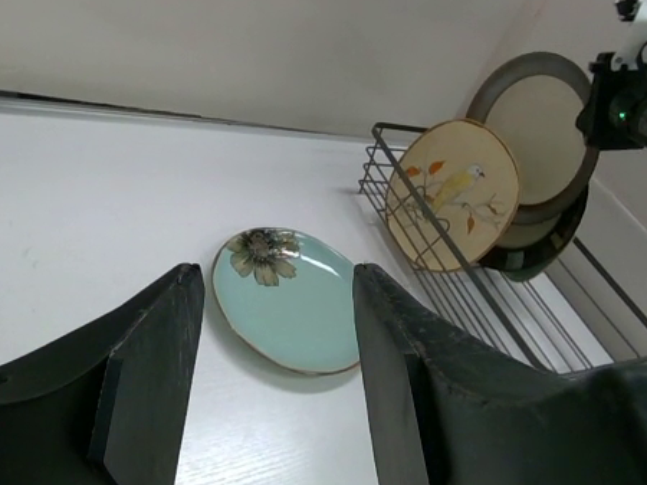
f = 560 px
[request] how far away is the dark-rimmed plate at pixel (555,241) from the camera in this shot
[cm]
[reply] I'd estimate 72.6 cm.
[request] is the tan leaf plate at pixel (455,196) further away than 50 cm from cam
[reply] yep
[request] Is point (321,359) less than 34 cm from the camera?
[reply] nope
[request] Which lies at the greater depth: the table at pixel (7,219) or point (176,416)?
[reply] I think the table at pixel (7,219).
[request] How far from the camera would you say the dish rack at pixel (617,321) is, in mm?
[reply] About 872 mm from the camera.
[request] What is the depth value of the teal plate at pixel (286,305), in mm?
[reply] Roughly 615 mm.
